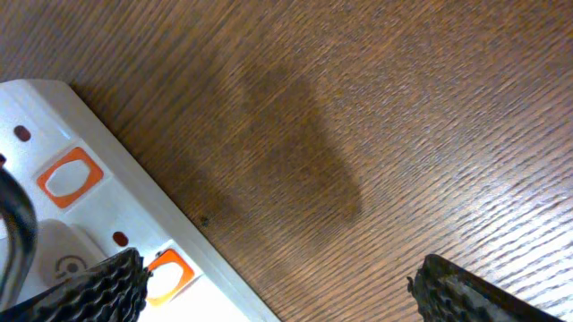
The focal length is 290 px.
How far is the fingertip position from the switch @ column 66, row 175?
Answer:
About 94 millimeters straight-line.
